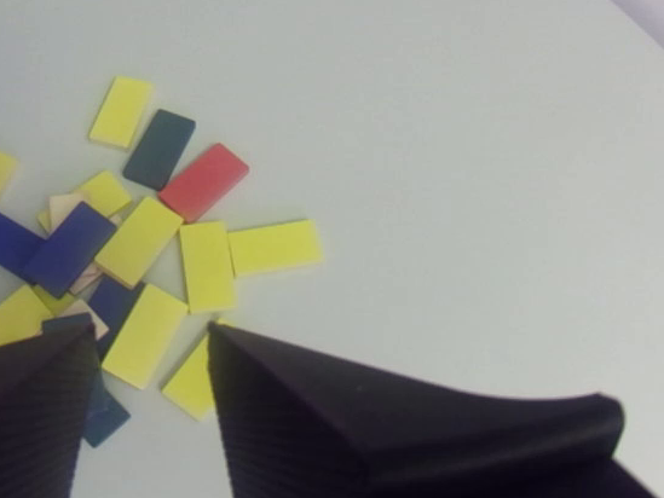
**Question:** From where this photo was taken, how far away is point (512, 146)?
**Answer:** 313 millimetres

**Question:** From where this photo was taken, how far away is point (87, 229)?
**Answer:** 224 millimetres

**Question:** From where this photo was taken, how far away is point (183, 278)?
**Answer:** 241 millimetres

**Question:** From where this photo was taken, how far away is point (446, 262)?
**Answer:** 275 millimetres

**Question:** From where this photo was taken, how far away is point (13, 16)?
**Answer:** 276 millimetres

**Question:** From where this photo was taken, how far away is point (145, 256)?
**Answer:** 232 millimetres

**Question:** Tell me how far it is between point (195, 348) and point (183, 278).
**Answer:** 33 millimetres

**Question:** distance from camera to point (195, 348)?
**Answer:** 231 millimetres

